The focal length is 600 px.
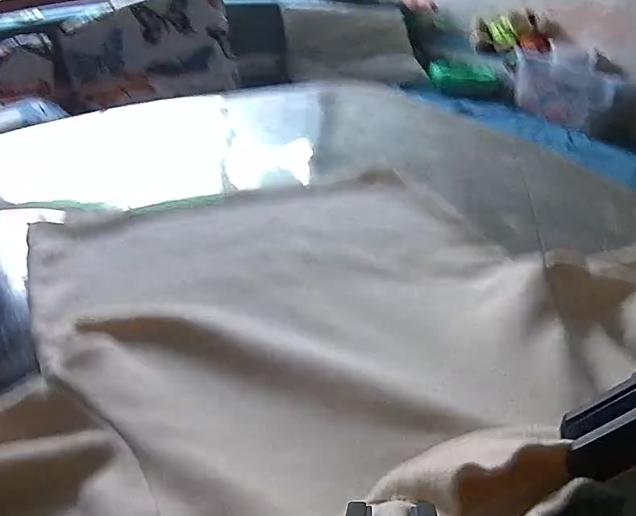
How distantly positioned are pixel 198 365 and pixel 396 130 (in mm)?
439

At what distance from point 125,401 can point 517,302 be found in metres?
0.200

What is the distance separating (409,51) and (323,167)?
2.124 metres

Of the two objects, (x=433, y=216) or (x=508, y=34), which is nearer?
(x=433, y=216)

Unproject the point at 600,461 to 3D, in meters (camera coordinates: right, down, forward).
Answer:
(0.098, 0.068, 0.181)

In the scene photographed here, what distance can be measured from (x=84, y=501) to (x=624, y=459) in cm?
19.0

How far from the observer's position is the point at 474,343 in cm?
27.8

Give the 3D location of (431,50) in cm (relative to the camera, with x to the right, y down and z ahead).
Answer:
(47.6, -94.3, 252.9)

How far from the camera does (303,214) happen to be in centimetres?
39.4

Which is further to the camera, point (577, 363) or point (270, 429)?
point (577, 363)

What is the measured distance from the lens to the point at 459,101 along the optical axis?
7.028 feet

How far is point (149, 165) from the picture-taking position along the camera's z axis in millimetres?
488

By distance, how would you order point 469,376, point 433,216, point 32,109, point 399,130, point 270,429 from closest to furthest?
point 270,429, point 469,376, point 433,216, point 399,130, point 32,109

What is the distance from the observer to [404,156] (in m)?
0.546

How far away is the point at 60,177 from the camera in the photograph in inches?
18.21

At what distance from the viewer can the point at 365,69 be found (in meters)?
2.277

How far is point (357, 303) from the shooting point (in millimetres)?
303

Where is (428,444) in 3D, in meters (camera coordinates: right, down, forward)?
(0.042, 0.071, 0.217)

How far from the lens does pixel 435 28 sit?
252.3 centimetres

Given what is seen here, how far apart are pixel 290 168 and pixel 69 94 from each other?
1.611 meters

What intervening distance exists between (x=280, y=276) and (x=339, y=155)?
236mm

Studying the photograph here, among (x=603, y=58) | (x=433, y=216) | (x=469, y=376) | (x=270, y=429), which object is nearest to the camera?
(x=270, y=429)

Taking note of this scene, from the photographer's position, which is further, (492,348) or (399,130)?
(399,130)
